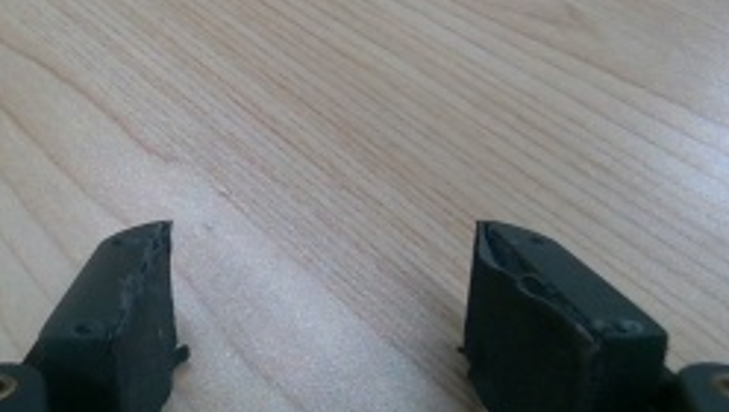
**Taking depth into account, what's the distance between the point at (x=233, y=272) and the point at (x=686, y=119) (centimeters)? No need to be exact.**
10

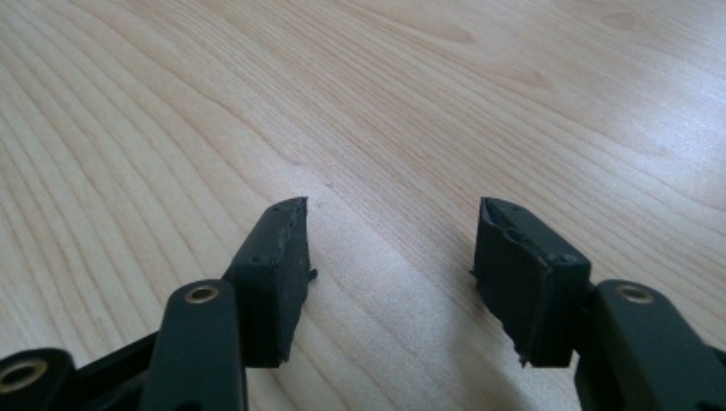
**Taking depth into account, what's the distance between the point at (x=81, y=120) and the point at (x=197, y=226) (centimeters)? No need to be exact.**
7

